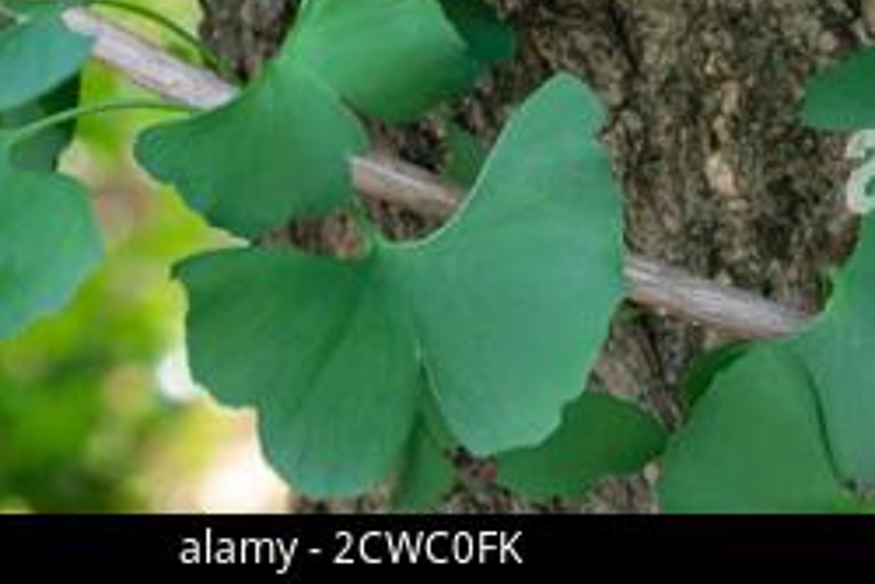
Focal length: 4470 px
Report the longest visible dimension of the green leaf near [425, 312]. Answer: around 0.089 m
